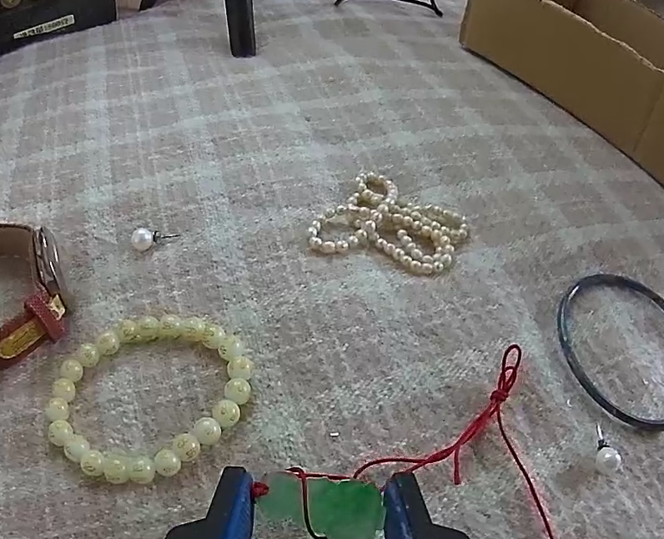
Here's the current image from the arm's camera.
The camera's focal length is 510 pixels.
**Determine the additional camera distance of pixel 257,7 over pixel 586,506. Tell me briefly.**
Close to 220 mm.

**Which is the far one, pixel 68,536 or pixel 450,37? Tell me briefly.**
Looks like pixel 450,37.

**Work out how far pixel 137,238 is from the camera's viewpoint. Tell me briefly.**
About 182 mm.

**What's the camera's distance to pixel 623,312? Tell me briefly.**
I'd say 186 mm.

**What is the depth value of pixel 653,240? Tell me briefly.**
I'd estimate 219 mm.

